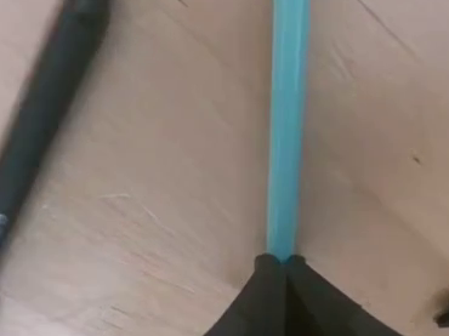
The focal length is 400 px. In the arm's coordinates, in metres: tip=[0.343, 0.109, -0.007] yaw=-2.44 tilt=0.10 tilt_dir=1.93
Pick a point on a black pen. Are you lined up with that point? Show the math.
Black pen: at (10, 199)
Going straight down, the gripper lands at: (288, 267)
Offset right in the image ~ -0.070 m
Offset up in the image ~ 0.024 m
Image right, in the arm's axes = (cos(yaw), sin(yaw)) = (cos(-2.44), sin(-2.44)) = (-0.764, -0.645)
Image up, in the arm's axes = (-sin(yaw), cos(yaw)) = (0.645, -0.764)
Move = offset right * image right + offset up * image up = -0.070 * (-0.764, -0.645) + 0.024 * (0.645, -0.764) = (0.069, 0.027) m
Target = tip + move = (0.343, 0.109) + (0.069, 0.027) = (0.412, 0.136) m
Distance to move = sqrt(0.069**2 + 0.027**2) = 0.074 m
Lined up (within 0.02 m)? 0.074 >= 0.02, so no
